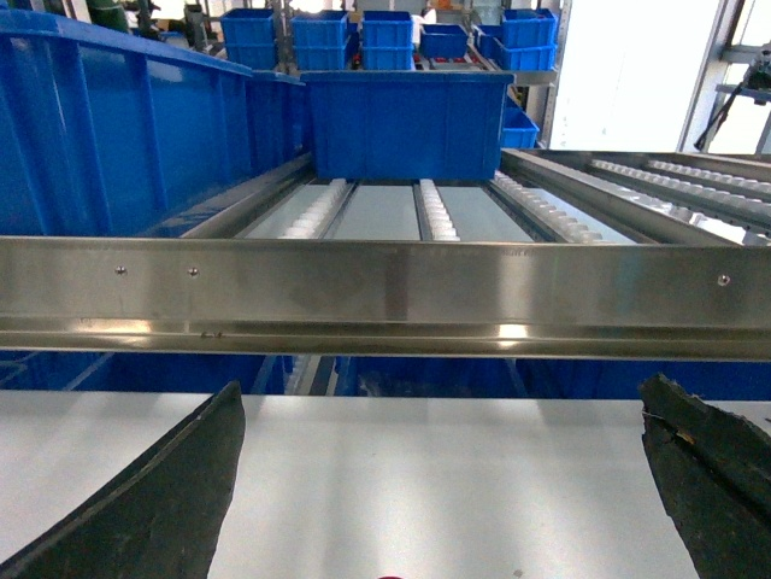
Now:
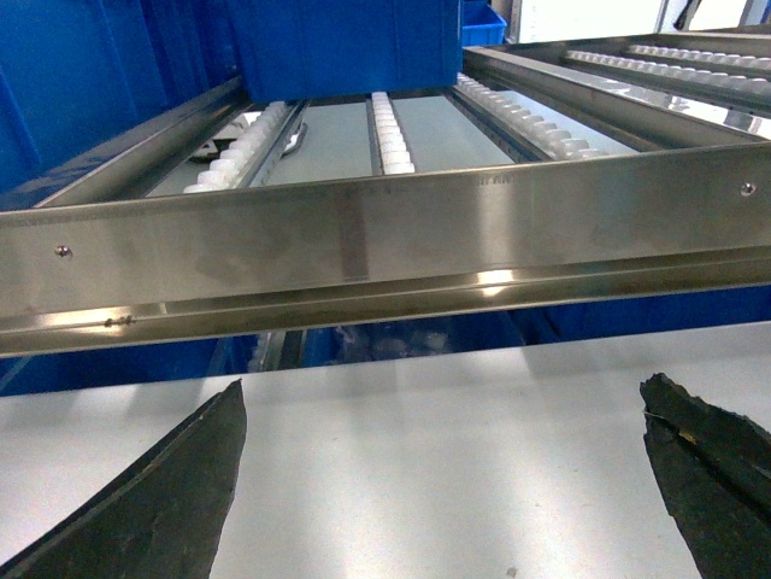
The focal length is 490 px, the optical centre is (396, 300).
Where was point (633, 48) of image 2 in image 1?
[651, 163]
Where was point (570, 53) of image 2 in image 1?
[594, 162]
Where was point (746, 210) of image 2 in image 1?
[723, 297]
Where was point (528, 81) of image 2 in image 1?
[555, 182]
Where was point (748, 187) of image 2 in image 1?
[724, 279]
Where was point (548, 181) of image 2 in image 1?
[567, 258]
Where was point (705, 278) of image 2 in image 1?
[692, 350]
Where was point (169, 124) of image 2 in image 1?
[257, 188]
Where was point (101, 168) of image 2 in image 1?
[218, 215]
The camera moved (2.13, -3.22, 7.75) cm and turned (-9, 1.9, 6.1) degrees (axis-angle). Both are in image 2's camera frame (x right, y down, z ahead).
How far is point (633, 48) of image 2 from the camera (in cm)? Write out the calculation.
Same point in image 1: (651, 163)
Lens distortion: small
Without the rotation = (651, 163) rotated by (9, -1.9, -6.1) degrees = (625, 51)
Disparity in x = 625 − 633 = -8 px, too small to triangulate
Depth by eye ≈ 108.4 cm
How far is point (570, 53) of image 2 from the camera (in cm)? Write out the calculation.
Same point in image 1: (594, 162)
Lens distortion: small
Without the rotation = (594, 162) rotated by (9, -1.9, -6.1) degrees = (566, 56)
Disparity in x = 566 − 570 = -4 px, too small to triangulate
Depth by eye ≈ 108.8 cm
